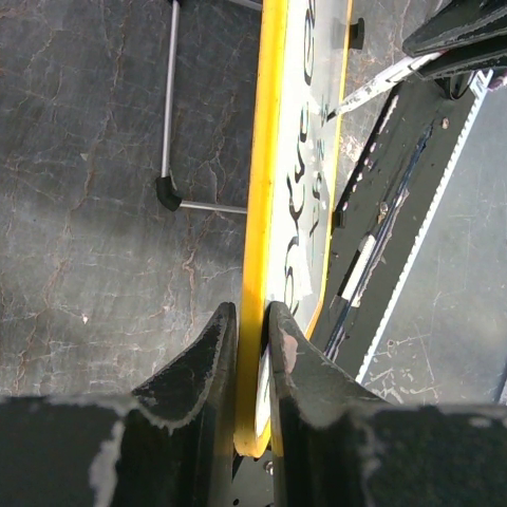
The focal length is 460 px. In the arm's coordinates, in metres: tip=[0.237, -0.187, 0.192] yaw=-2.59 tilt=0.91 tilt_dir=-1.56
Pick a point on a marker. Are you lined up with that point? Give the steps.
Marker: at (410, 63)
Going straight down, the gripper lands at: (99, 252)
Offset right in the picture ~ 0.132 m
Offset up in the picture ~ 0.106 m
Picture right, in the arm's axes = (cos(yaw), sin(yaw)) = (cos(-2.59), sin(-2.59)) = (-0.852, -0.524)
Picture up, in the arm's axes = (-sin(yaw), cos(yaw)) = (0.524, -0.852)
Move = offset right * picture right + offset up * picture up = 0.132 * (-0.852, -0.524) + 0.106 * (0.524, -0.852) = (-0.057, -0.159) m
Target = tip + move = (0.237, -0.187) + (-0.057, -0.159) = (0.180, -0.346) m
Distance to move = sqrt((-0.057)**2 + (-0.159)**2) = 0.169 m
Lined up (within 0.02 m)? 0.169 >= 0.02, so no
